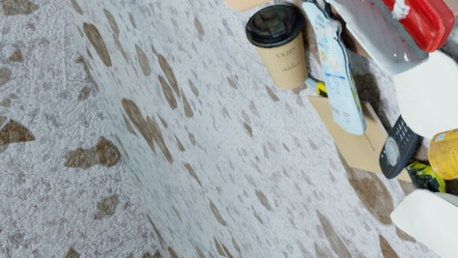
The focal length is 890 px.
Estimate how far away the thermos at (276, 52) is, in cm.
143.3
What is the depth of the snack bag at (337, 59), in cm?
128.2
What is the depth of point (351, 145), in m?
1.400
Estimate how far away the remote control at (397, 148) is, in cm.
127.4
